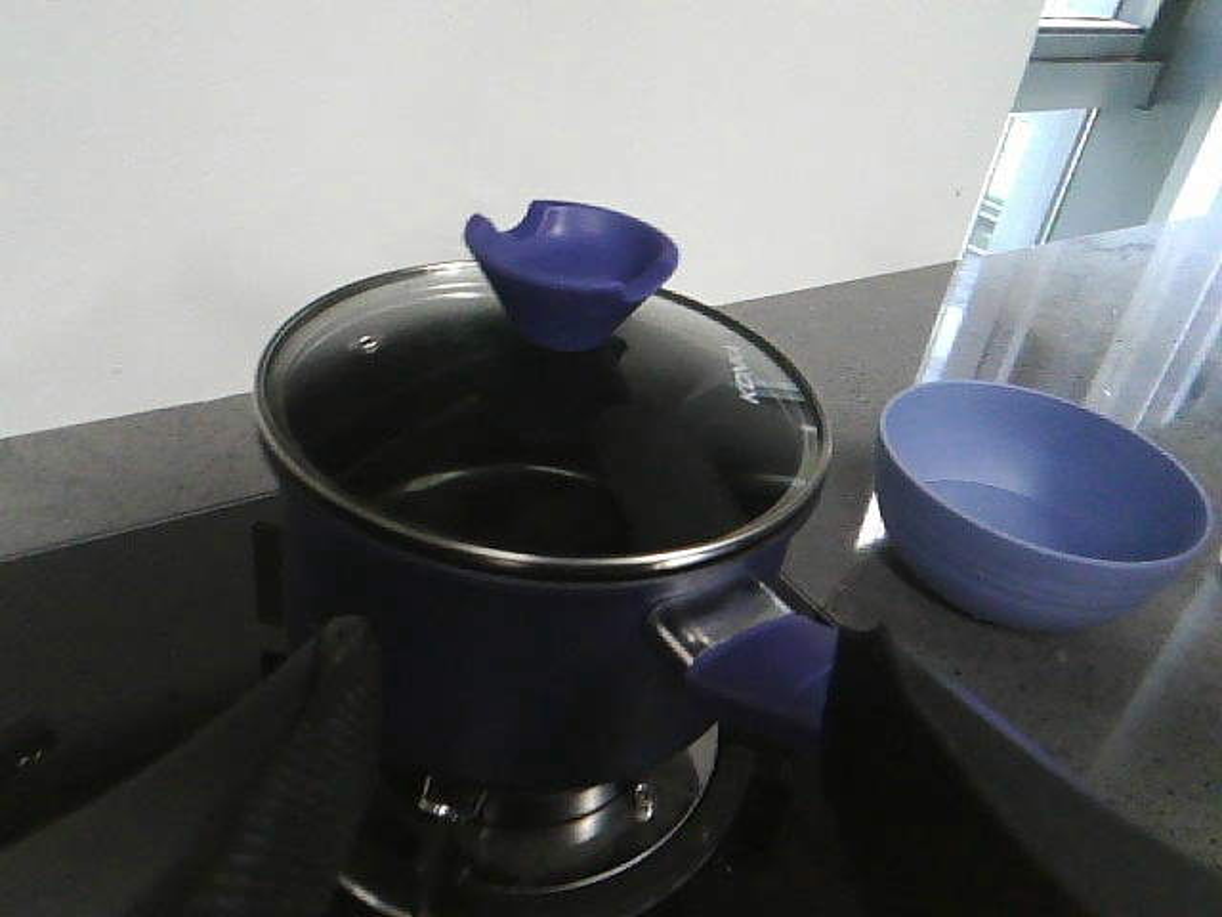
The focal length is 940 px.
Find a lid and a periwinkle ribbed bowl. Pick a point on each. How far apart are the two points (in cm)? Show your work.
Lid: pixel (663, 447), depth ≈ 25.5 cm
Periwinkle ribbed bowl: pixel (1033, 511), depth ≈ 49.6 cm
Gap in the image plane ≈ 21.0 cm
Depth gap = 49.6 - 25.5 = 24.1 cm
Distance = sqrt(gap in the image plane^2 + depth gap^2) = sqrt(21.0^2 + 24.1^2) = 32.0 cm
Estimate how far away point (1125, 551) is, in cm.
46.0
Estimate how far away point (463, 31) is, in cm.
48.3
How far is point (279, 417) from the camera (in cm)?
24.7
